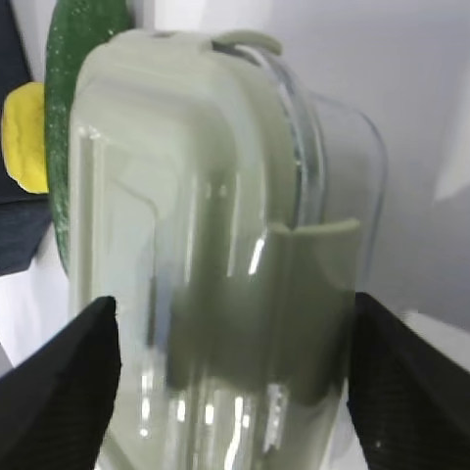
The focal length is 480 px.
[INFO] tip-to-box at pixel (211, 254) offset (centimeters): left 0.4; up 2.4; back 1.1
